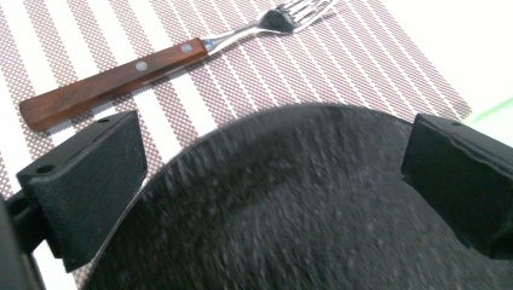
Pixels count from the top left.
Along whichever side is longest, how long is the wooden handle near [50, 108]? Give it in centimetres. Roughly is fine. about 10 cm
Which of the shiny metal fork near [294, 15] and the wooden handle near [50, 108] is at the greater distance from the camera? the shiny metal fork
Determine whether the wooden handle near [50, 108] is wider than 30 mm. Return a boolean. false
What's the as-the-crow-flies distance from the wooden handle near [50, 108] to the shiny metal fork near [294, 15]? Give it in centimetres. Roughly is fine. about 15 cm
